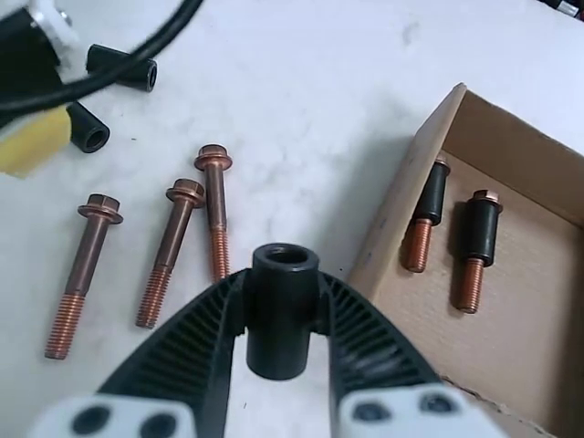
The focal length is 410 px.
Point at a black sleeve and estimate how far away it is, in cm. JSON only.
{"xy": [284, 315], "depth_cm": 11.8}
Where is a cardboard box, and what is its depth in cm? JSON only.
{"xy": [411, 192], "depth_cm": 20.5}
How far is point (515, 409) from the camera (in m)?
0.222
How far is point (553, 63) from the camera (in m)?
0.338
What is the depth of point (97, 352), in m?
0.188
